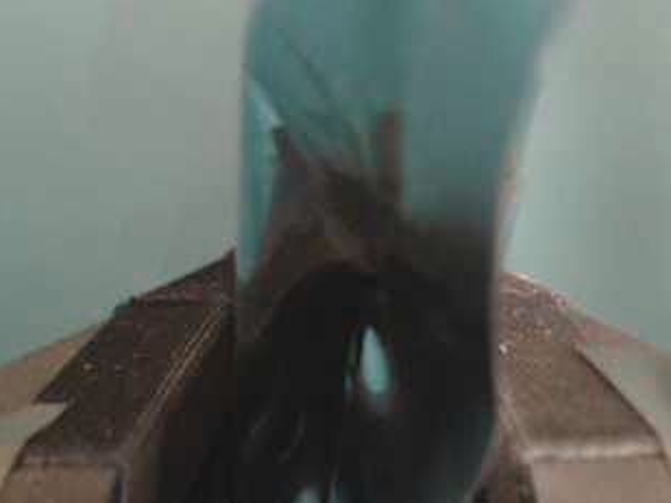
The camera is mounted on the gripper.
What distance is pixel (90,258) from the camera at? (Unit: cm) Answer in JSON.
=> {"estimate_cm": 19.2}
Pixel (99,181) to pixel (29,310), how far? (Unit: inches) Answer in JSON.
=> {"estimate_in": 0.9}
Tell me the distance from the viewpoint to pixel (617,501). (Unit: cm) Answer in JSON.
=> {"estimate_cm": 8.0}
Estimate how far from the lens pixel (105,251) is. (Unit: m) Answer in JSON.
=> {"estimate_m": 0.192}
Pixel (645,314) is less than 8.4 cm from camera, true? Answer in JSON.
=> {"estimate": false}
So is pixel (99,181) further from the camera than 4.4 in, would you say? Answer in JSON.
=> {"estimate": true}
